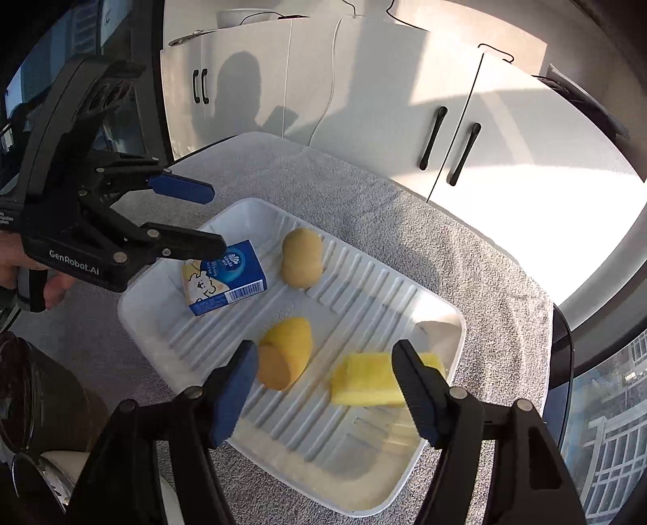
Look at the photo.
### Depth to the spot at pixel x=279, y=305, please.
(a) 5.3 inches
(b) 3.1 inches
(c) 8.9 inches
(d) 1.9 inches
c

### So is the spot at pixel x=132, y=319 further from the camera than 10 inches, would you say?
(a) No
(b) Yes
a

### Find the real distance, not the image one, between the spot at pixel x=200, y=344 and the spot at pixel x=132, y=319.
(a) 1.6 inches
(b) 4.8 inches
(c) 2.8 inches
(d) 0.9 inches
c

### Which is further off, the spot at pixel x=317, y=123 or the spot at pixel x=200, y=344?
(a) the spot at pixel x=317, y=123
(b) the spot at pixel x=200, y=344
a

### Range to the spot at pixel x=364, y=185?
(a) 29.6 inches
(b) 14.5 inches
b

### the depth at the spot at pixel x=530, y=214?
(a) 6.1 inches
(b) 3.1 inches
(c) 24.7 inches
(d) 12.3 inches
d

